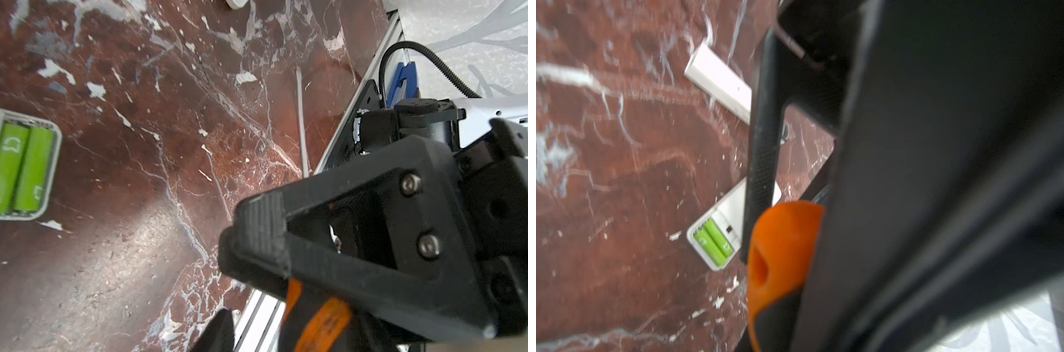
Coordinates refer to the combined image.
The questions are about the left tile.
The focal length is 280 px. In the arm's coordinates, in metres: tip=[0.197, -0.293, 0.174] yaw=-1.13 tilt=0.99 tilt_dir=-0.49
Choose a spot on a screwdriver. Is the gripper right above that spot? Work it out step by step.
Screwdriver: at (311, 345)
Where the gripper would land: (114, 255)
Error right in the image ≈ -0.012 m (measured parallel to the ground, though from here the point appears right of the landing spot)
Error up in the image ≈ 0.005 m (measured parallel to the ground, though from here the point appears below the landing spot)
Image right, in the arm's axes = (cos(yaw), sin(yaw)) = (cos(-1.13), sin(-1.13)) = (0.427, -0.904)
Image up, in the arm's axes = (-sin(yaw), cos(yaw)) = (0.904, 0.427)
Move = error right × image right + error up × image up = -0.012 × (0.427, -0.904) + 0.005 × (0.904, 0.427) = (-0.001, 0.013) m
Target = tip + move = (0.197, -0.293) + (-0.001, 0.013) = (0.196, -0.280) m
Distance to move = √((-0.001)² + 0.013²) = 0.013 m
Lined up (within 0.02 m)? 0.013 < 0.02, so yes
